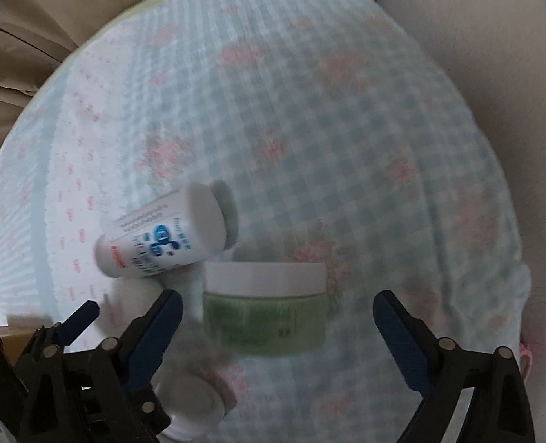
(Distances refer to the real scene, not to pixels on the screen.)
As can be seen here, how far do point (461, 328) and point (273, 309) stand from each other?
0.144 m

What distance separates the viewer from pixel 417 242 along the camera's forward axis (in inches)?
5.44

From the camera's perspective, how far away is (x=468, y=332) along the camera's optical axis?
11.8cm

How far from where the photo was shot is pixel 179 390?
129 millimetres

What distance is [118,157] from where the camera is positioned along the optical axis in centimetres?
20.2

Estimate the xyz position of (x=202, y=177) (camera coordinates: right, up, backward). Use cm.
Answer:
(-5.4, 3.4, -17.7)

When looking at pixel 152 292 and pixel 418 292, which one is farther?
pixel 152 292

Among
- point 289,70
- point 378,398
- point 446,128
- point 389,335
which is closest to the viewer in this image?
point 389,335

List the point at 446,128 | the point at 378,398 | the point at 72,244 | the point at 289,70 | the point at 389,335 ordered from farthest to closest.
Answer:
the point at 72,244 > the point at 289,70 > the point at 446,128 > the point at 378,398 > the point at 389,335

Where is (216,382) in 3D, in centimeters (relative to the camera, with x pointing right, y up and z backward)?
(-4.4, -12.5, -15.2)

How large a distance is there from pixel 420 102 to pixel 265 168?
0.141m

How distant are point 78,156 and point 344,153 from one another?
0.999ft

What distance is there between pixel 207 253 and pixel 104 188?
0.513ft

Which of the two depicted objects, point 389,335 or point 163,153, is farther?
point 163,153

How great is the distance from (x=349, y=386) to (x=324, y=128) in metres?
0.186

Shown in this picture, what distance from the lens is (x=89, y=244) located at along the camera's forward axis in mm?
198

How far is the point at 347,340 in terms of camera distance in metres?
0.139

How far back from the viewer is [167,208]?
0.130 metres

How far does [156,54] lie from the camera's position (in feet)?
0.714

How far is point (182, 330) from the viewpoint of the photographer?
0.534ft

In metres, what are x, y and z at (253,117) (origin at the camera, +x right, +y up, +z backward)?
(-0.015, 0.081, -0.176)

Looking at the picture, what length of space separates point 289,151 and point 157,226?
102mm
